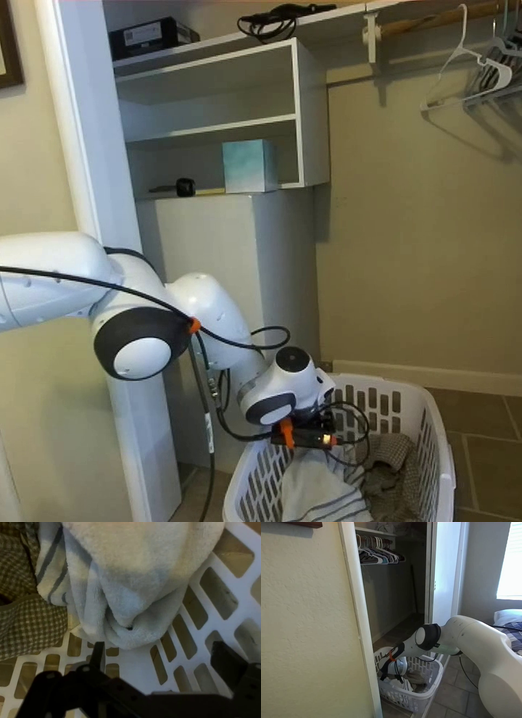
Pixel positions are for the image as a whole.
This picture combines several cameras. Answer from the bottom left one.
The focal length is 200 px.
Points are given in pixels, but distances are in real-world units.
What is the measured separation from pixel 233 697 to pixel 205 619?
0.342ft

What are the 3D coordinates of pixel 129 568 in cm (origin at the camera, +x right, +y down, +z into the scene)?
(-0.1, -3.9, 15.2)

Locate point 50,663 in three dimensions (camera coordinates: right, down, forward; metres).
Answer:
(-0.118, 0.065, 0.290)

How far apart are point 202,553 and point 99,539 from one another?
8.4 cm

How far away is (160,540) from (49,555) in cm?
13.3

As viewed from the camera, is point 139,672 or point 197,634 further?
point 139,672

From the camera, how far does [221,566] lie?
0.549 ft

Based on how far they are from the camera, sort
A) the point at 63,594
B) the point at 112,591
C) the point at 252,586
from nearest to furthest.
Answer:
the point at 252,586, the point at 112,591, the point at 63,594

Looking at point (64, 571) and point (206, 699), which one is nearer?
point (206, 699)

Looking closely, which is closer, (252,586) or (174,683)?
(252,586)

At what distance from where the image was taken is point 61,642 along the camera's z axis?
30.9 cm

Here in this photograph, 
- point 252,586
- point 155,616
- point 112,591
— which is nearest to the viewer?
point 252,586

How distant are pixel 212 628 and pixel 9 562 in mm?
237

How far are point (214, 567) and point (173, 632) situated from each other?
8.1cm

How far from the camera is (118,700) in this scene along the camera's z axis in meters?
0.08

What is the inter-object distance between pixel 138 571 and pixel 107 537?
0.03 m

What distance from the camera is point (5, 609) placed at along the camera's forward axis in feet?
0.76

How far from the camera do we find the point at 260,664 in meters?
0.12

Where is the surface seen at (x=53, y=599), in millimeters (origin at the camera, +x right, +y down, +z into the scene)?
(-100, -27, 255)

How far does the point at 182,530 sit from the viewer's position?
14.4 cm

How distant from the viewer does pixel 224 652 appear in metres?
0.14

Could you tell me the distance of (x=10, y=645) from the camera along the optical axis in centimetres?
26.4

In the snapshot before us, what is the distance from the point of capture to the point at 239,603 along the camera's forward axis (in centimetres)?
15.1
